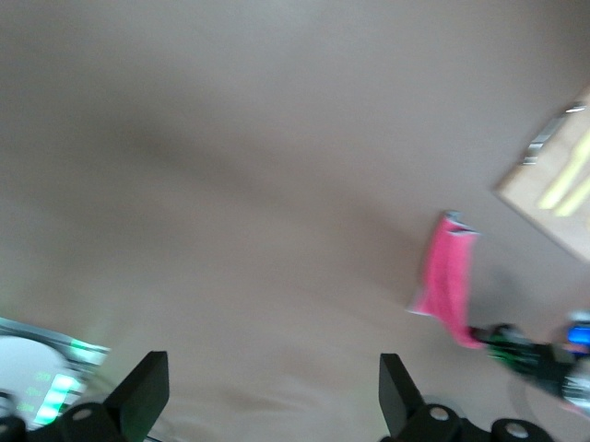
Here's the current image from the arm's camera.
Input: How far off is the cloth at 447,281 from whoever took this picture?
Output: 654 millimeters from the camera.
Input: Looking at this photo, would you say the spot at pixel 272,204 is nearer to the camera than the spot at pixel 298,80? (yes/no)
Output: No
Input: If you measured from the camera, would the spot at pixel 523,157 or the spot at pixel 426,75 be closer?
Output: The spot at pixel 426,75, it seems.
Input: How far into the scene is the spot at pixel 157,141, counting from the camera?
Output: About 457 millimeters.
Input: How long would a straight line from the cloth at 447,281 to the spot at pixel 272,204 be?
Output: Straight line: 360 millimeters.
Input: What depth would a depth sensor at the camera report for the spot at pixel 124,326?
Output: Estimated at 595 millimeters.
